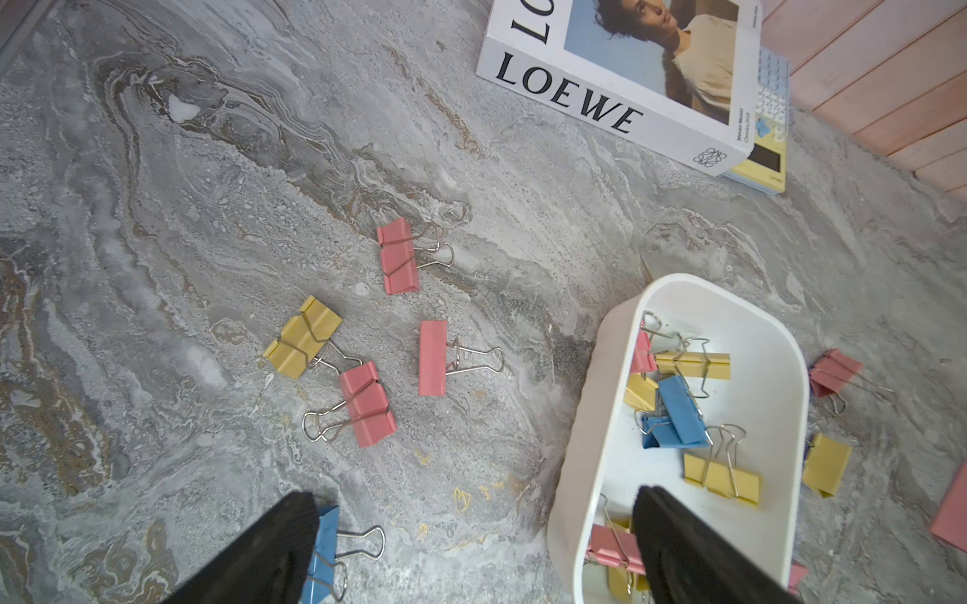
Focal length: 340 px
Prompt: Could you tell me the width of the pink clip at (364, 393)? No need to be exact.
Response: 3 centimeters

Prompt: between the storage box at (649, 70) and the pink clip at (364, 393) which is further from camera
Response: The storage box

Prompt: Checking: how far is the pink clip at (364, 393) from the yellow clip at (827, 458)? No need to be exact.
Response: 43 centimeters

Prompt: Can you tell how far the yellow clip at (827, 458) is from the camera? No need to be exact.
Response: 32 centimeters

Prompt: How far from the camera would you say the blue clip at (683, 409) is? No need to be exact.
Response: 28 centimeters

